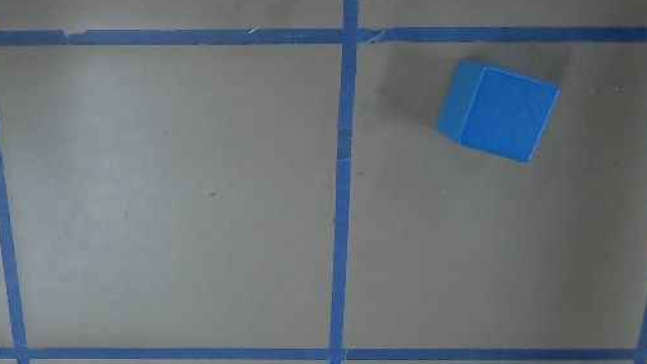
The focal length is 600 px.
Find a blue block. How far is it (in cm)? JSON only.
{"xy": [498, 108], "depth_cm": 35.7}
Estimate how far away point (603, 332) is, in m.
0.456
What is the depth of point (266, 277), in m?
0.447
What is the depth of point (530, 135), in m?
0.362
